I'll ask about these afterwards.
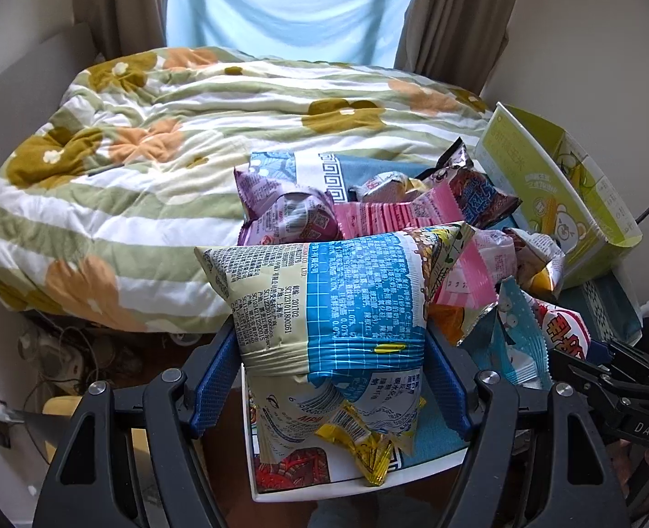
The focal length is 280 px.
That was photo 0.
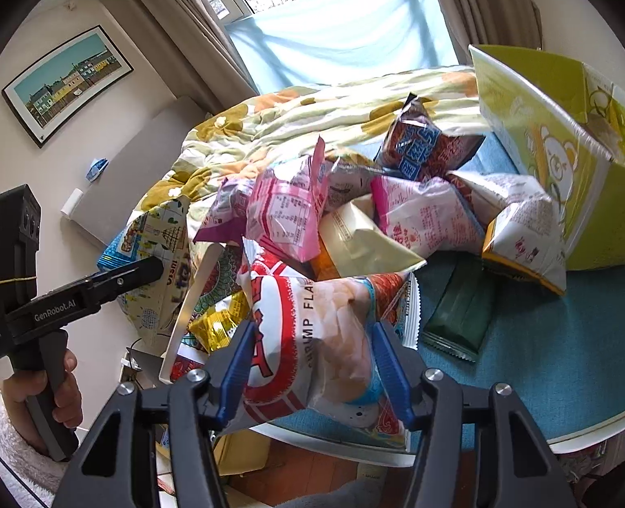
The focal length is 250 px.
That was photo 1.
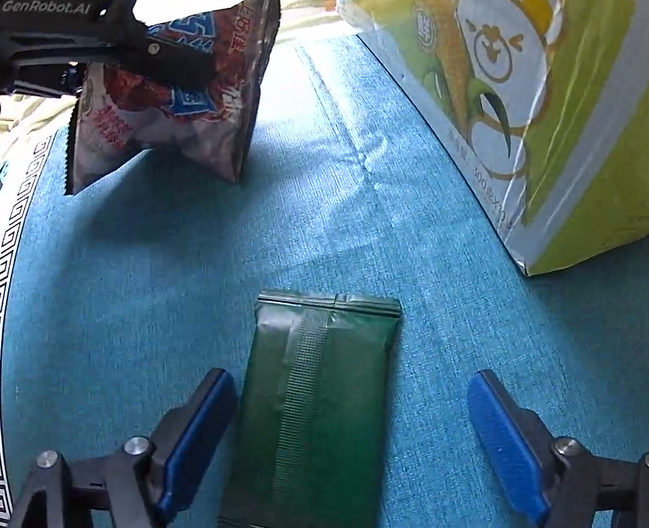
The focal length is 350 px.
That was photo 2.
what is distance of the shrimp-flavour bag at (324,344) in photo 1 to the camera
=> 10.1 cm
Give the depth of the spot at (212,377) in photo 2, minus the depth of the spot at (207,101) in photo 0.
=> -64.5 cm
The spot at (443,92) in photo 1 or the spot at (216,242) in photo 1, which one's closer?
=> the spot at (216,242) in photo 1
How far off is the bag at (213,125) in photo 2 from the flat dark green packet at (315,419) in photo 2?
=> 13.2 cm
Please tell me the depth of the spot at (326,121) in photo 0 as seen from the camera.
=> 74.7 cm
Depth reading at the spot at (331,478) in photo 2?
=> 9.6 cm
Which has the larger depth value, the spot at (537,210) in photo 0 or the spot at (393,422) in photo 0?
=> the spot at (537,210) in photo 0
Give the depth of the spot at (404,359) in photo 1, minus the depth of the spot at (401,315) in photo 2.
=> -4.3 cm
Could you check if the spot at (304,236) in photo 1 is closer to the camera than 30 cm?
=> yes
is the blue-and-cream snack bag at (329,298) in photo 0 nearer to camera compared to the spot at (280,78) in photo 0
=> yes
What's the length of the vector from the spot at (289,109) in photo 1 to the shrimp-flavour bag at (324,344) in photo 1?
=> 114.9 cm
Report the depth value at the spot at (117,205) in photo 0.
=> 52.3 cm
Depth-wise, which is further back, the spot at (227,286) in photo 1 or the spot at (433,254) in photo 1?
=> the spot at (227,286) in photo 1
